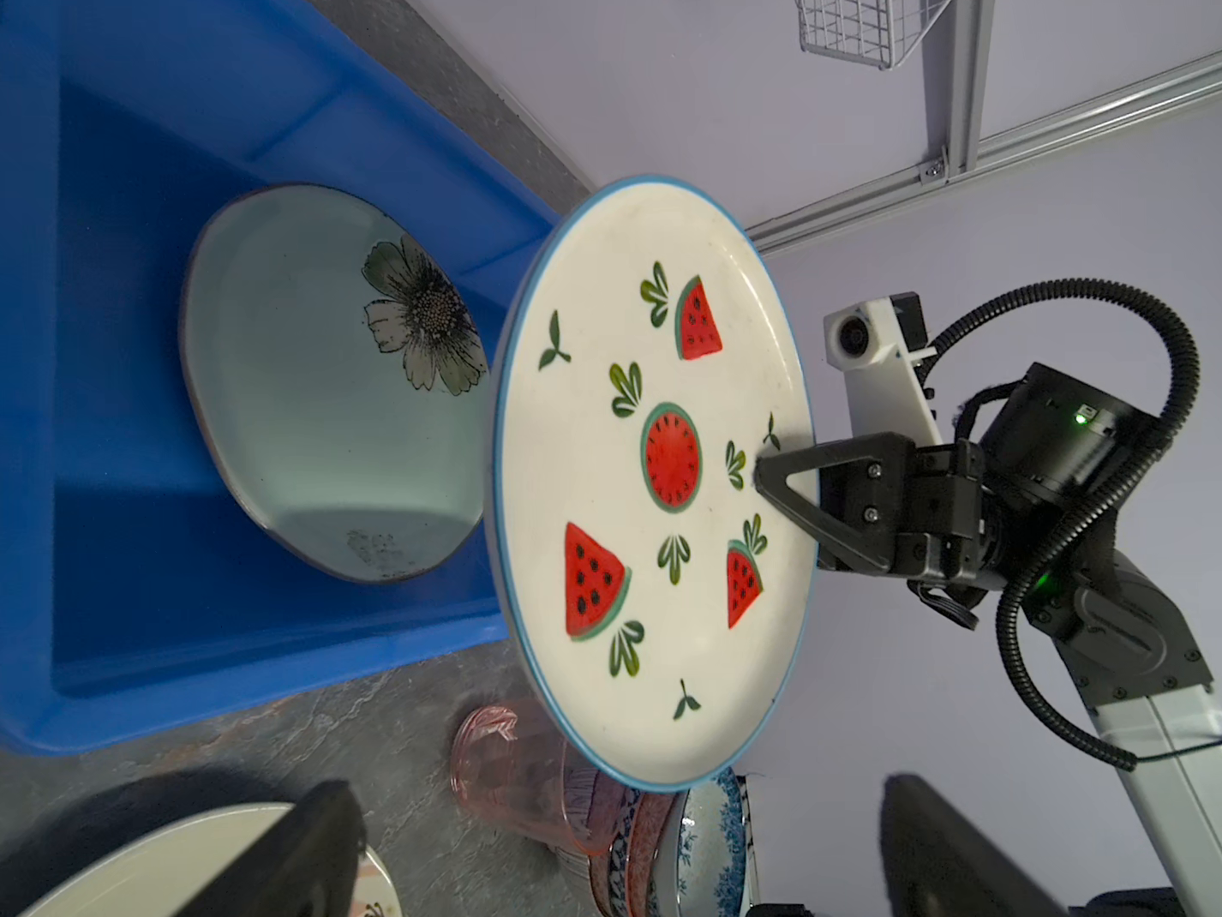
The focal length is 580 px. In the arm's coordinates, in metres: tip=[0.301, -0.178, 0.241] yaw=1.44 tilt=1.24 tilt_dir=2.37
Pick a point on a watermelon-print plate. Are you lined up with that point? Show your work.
Watermelon-print plate: pixel (652, 569)
Where the gripper would land if it went straight down: (16, 784)
Offset right in the image ≈ 0.092 m
Offset up in the image ≈ 0.064 m
Image right, in the arm's axes = (cos(yaw), sin(yaw)) = (cos(1.44), sin(1.44)) = (0.130, 0.991)
Image up, in the arm's axes = (-sin(yaw), cos(yaw)) = (-0.991, 0.130)
Move = offset right * image right + offset up * image up = 0.092 * (0.130, 0.991) + 0.064 * (-0.991, 0.130) = (-0.051, 0.099) m
New position = tip + move = (0.301, -0.178) + (-0.051, 0.099) = (0.250, -0.079) m
Length of the move = sqrt((-0.051)^2 + 0.099^2) = 0.111 m
Lined up (within 0.02 m)? 0.111 >= 0.02, so no
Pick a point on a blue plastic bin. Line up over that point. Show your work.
Blue plastic bin: pixel (127, 98)
Where the gripper would land if it went straight down: (16, 784)
Offset right in the image ≈ -0.044 m, ignoring height (the point only appears right of the landing spot because of the viewpoint)
Offset up in the image ≈ 0.248 m
Image right, in the arm's axes = (cos(yaw), sin(yaw)) = (cos(1.44), sin(1.44)) = (0.130, 0.991)
Image up, in the arm's axes = (-sin(yaw), cos(yaw)) = (-0.991, 0.130)
Move = offset right * image right + offset up * image up = -0.044 * (0.130, 0.991) + 0.248 * (-0.991, 0.130) = (-0.251, -0.011) m
New position = tip + move = (0.301, -0.178) + (-0.251, -0.011) = (0.050, -0.189) m
Length of the move = sqrt((-0.251)^2 + (-0.011)^2) = 0.251 m
Lined up to begin with (within 0.02 m)? 0.251 >= 0.02, so no
